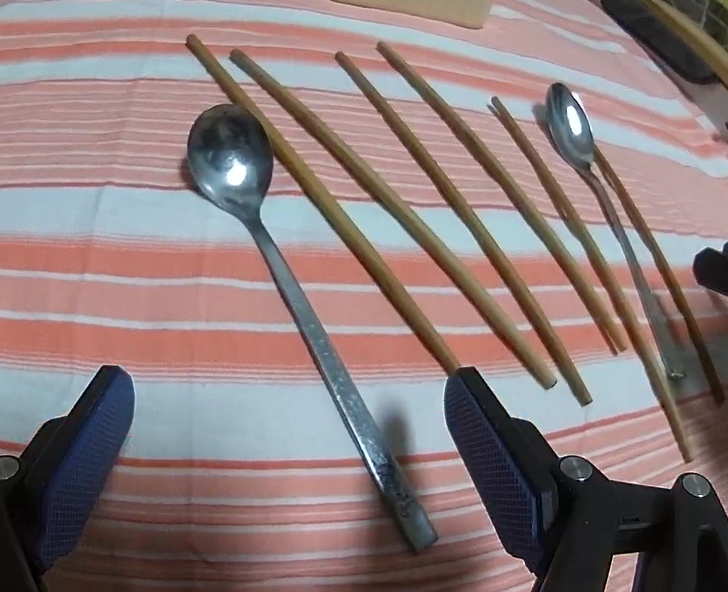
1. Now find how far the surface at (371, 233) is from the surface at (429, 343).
5.1 cm
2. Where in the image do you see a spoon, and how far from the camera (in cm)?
(232, 162), 16.6 cm
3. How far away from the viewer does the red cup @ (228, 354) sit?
not in the image
